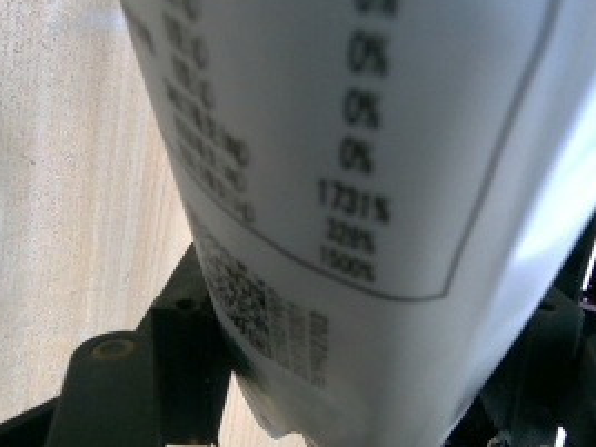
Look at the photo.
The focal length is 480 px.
The nutrition table at column 365, row 192 is how far from the camera?
=> Roughly 4.4 cm.
Distance of the nutrition table at column 365, row 192 relative to the point at column 56, row 301?
=> Roughly 16.1 cm.
is the point at column 534, row 85 nearer to camera compared to the point at column 279, row 359
Return a boolean.
=> True
How much distance separates the camera from the point at column 56, row 301?
=> Roughly 17.2 cm.
Quick sanity check: the point at column 114, row 263 more than 30 cm out from the camera? Return a boolean.
=> False
Given 4 cm, is the point at column 165, row 323 nearer the camera than that? Return a boolean.
=> False
Compare the depth of the point at column 539, row 343 and the point at column 368, row 187; which is closer to the camera?
=> The point at column 368, row 187.
